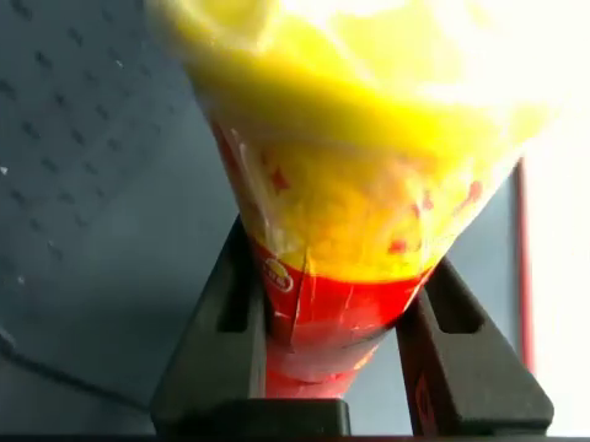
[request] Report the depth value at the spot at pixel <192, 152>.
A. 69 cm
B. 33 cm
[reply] B
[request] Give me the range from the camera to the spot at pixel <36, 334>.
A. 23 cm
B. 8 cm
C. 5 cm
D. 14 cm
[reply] A
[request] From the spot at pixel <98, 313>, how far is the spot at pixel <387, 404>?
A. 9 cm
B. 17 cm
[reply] B
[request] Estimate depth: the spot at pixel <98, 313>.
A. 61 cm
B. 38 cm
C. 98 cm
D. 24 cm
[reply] D
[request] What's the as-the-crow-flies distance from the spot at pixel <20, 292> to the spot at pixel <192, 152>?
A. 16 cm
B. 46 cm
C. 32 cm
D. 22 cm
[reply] A
